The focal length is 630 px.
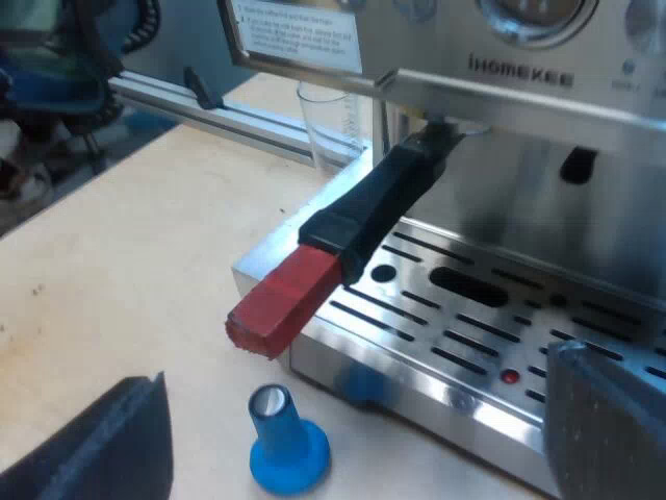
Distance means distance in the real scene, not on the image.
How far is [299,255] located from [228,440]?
8.53 inches

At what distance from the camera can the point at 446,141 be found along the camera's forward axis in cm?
29.9

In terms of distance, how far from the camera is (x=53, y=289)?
56.2 cm

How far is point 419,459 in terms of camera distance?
39.6 centimetres

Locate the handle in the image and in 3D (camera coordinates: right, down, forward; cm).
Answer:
(387, 198), at (2.0, -2.7, 27.4)

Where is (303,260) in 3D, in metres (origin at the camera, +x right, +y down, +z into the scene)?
(-0.016, 0.000, 0.254)

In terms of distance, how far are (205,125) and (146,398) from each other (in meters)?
0.662

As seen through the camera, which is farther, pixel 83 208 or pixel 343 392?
pixel 83 208

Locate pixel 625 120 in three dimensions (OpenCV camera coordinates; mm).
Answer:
(94, -47, 214)

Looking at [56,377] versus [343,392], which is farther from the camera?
[56,377]

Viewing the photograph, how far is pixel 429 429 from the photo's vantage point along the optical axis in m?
0.390

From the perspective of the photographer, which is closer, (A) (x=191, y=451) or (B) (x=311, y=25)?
(B) (x=311, y=25)

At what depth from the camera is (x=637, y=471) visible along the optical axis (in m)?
0.081

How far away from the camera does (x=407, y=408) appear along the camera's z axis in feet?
1.279

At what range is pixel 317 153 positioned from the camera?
557 mm

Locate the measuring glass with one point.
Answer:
(335, 125)

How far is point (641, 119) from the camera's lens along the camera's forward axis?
21.1 centimetres

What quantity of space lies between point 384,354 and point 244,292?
0.474ft

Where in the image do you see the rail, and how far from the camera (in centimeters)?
(250,123), 67.1 centimeters

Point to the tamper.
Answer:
(283, 438)
